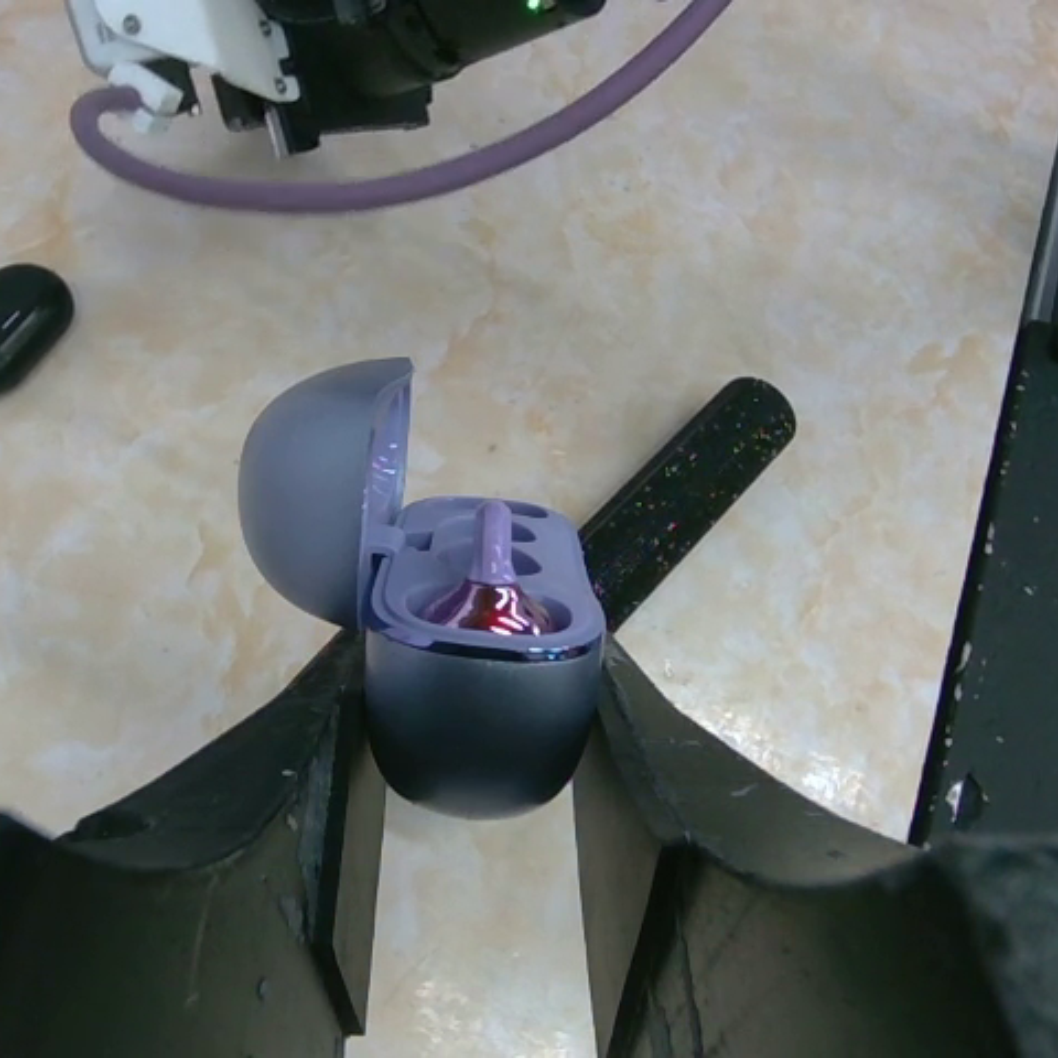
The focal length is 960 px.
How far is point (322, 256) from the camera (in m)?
0.460
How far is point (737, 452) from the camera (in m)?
0.407
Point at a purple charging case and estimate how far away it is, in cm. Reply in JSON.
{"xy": [477, 695], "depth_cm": 10.0}
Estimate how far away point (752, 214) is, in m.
0.513
